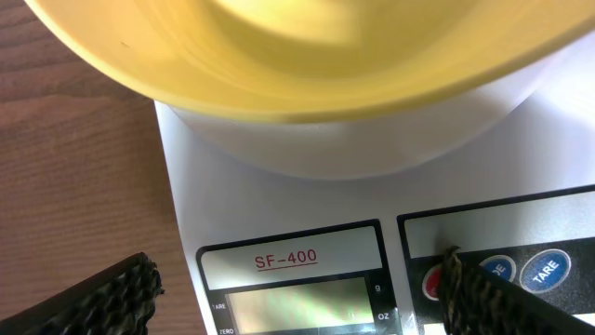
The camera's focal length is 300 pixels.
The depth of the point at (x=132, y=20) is 62mm.
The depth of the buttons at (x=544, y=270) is 92mm.
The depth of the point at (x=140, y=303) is 91mm.
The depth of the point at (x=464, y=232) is 95mm.
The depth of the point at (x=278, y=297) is 109mm.
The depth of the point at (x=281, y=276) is 108mm.
